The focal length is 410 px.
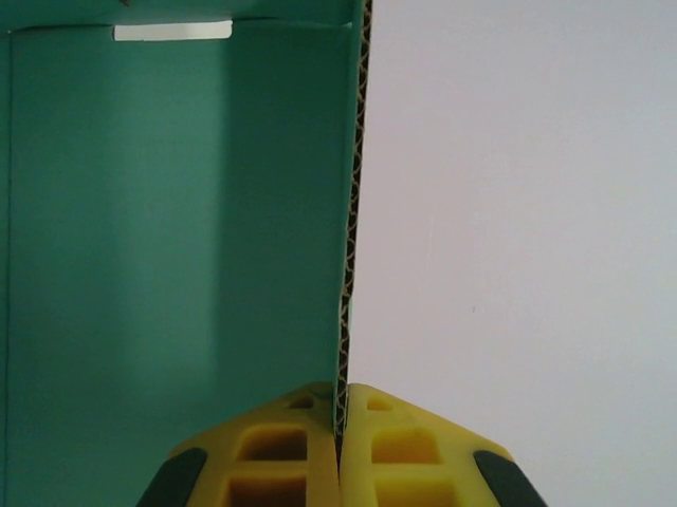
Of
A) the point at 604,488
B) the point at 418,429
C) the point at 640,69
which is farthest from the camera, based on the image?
the point at 604,488

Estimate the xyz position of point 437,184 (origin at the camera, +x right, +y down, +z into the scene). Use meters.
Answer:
(0.107, -0.076, 0.458)

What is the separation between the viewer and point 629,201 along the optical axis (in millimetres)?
410

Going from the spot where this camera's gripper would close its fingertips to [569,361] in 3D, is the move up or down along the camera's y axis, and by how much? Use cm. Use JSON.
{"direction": "down", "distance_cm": 8.1}

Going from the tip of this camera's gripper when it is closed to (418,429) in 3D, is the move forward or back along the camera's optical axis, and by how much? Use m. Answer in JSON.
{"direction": "back", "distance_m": 0.022}

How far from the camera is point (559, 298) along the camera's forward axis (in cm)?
43.6

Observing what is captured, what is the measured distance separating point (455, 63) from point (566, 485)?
47.7 centimetres

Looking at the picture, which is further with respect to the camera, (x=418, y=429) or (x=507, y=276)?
(x=507, y=276)

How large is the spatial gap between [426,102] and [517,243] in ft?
0.595

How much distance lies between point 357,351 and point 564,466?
26.1 cm

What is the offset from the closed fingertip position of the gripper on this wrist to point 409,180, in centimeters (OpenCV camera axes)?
(7.7, -11.8, 37.2)

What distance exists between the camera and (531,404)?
1.492 feet

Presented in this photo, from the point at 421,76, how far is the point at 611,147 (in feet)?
0.677

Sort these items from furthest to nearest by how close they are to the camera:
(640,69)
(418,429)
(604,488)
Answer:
(604,488)
(640,69)
(418,429)

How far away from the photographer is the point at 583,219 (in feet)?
1.386

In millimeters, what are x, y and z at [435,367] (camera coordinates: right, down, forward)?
(111, 134, 484)

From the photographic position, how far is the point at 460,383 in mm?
477

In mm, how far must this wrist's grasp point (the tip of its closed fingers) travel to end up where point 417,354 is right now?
413

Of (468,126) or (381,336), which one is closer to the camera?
(468,126)

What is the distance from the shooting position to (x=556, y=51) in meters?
0.411

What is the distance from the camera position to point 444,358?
0.479 metres

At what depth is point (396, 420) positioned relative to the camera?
0.074 m

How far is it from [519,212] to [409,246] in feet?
0.402

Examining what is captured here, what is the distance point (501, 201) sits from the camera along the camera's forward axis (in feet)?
1.449

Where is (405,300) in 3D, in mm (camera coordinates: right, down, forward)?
(76, 56, 484)

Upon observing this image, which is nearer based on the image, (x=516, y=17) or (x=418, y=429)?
(x=418, y=429)

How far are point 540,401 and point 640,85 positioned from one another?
340mm
